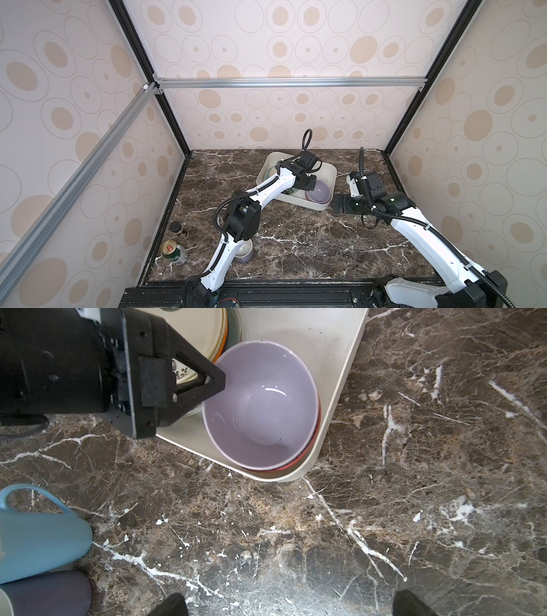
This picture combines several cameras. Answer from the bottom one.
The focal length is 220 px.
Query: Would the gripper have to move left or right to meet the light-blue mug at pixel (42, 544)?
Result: left
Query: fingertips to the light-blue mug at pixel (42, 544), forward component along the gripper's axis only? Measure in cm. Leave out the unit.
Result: 15.7
